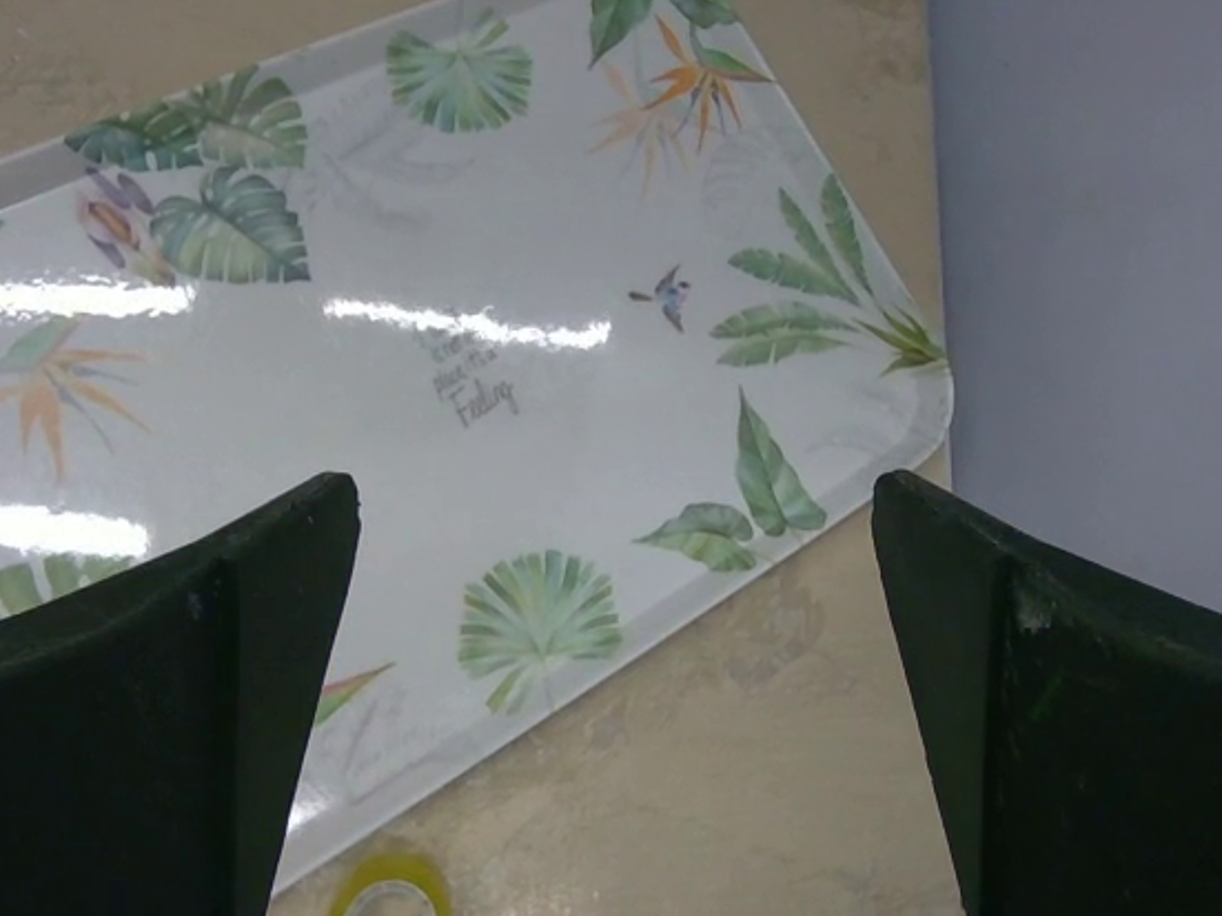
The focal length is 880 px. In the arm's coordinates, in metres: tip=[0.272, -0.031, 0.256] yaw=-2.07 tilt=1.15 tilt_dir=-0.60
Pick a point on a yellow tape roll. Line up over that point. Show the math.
Yellow tape roll: at (411, 877)
Spot straight below the gripper: (496, 566)
Gap right in the picture ≈ -0.031 m
Gap up in the picture ≈ -0.119 m
Picture right, in the arm's axes = (cos(yaw), sin(yaw)) = (cos(-2.07), sin(-2.07)) = (-0.479, -0.878)
Picture up, in the arm's axes = (-sin(yaw), cos(yaw)) = (0.878, -0.479)
Move = gap right × picture right + gap up × picture up = -0.031 × (-0.479, -0.878) + (-0.119) × (0.878, -0.479) = (-0.090, 0.084) m
Goal = tip + move = (0.272, -0.031) + (-0.090, 0.084) = (0.182, 0.053) m
Length of the move = √((-0.090)² + 0.084²) = 0.123 m
Lined up to begin with (within 0.02 m)? 0.123 ≥ 0.02, so no
